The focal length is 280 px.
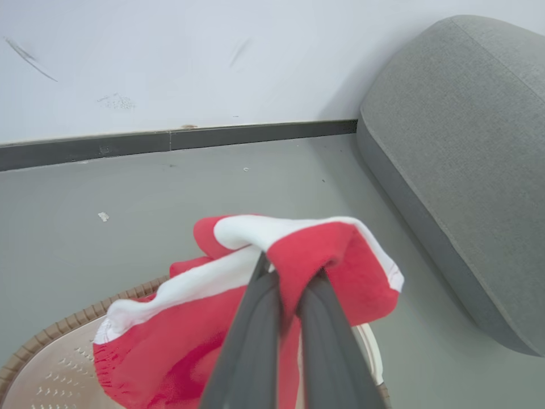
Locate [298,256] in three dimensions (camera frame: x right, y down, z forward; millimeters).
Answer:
(7, 15, 79)

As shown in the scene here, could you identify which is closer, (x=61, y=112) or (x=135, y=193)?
(x=61, y=112)

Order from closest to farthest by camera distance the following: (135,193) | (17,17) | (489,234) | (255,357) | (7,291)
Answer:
(255,357) < (17,17) < (7,291) < (489,234) < (135,193)

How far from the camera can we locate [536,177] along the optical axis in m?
0.32

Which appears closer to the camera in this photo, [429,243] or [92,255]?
[92,255]

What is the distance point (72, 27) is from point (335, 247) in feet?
1.24

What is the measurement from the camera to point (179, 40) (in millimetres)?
356

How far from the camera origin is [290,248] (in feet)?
0.27

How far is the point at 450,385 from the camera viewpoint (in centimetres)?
42.9

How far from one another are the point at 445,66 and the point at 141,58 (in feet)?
1.41

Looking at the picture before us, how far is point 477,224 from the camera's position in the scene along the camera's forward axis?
1.296 feet

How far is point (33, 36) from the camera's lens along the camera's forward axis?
0.29m

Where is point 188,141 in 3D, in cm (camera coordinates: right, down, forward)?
(-15.3, -11.4, 51.8)

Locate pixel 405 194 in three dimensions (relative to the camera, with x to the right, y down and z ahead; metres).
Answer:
(0.254, -0.018, 0.517)

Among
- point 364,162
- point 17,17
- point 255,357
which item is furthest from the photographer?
point 364,162

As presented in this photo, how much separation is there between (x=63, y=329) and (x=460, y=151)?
19.71 inches

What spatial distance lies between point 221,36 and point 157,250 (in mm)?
311

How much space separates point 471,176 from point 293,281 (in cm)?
42.9

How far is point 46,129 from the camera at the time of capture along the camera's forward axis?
1.292 ft

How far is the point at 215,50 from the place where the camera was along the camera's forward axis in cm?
38.6

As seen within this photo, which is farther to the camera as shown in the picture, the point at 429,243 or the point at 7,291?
the point at 429,243

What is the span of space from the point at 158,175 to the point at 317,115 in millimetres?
350

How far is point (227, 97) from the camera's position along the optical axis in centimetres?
47.0
